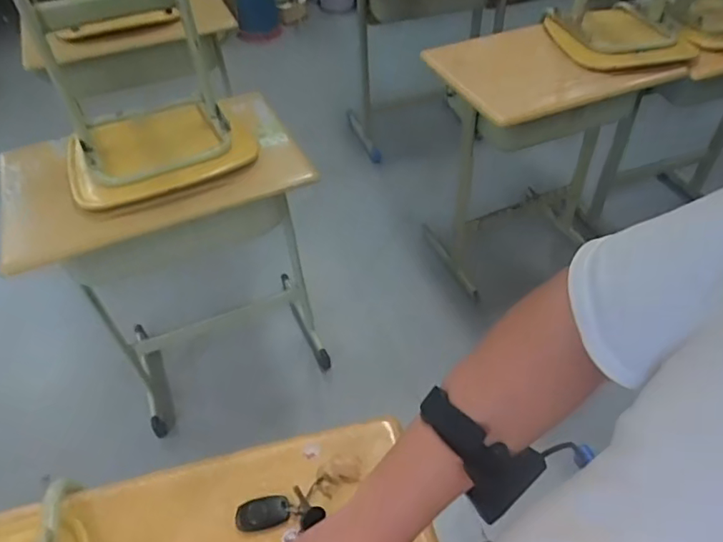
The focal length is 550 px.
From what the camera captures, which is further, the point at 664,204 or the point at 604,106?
the point at 664,204

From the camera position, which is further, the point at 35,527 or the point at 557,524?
the point at 35,527

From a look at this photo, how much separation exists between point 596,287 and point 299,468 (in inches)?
19.57

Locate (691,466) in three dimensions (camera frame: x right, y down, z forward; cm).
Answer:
(13.9, 8.2, 22.4)

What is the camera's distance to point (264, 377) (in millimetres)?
1815

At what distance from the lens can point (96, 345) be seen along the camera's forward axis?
179.2 centimetres

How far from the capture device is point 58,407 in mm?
1765

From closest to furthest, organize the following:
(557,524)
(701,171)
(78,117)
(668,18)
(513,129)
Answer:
(557,524)
(78,117)
(513,129)
(668,18)
(701,171)

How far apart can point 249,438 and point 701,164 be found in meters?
2.170

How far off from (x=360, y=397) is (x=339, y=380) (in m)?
0.092

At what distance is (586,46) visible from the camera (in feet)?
5.217

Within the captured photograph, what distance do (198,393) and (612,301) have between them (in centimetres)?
162.7

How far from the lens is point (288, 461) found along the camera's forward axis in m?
0.725

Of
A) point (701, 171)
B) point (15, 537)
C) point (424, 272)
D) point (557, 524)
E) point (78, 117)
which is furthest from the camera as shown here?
point (701, 171)

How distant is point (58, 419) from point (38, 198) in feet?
2.742

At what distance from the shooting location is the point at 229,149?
125.0 centimetres

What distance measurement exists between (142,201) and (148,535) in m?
0.672

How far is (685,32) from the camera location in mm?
1607

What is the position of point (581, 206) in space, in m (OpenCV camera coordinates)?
(0.900, -0.263, 2.203)

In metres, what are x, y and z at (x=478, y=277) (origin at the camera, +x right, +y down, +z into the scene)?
(0.433, 0.026, 2.008)

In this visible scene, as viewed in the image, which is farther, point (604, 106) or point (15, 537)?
point (604, 106)

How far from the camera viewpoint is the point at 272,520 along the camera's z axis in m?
0.675

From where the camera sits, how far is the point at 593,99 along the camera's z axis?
1501 millimetres
